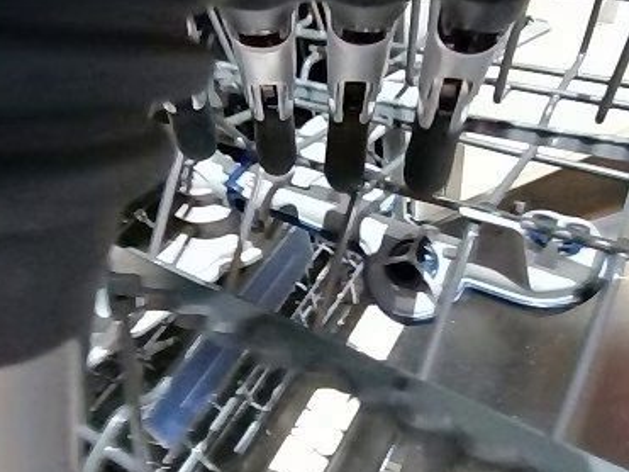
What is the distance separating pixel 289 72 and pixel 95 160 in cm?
10.6

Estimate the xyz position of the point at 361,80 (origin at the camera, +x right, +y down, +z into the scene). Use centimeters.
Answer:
(1.3, -4.3, 15.5)

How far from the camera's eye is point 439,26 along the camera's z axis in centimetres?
12.3

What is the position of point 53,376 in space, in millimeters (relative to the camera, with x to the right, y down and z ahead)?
(-33, 17, 63)

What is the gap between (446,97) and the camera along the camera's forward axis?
145mm

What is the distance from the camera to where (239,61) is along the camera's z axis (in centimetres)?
15.0

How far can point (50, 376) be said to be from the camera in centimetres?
6.3

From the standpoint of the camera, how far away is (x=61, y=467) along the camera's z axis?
71 millimetres

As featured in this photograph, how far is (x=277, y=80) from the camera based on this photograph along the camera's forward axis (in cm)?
15.2

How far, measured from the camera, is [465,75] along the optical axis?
136 millimetres

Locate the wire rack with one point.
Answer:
[623, 252]

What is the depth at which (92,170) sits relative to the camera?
5.6 cm

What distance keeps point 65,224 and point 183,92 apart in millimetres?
20
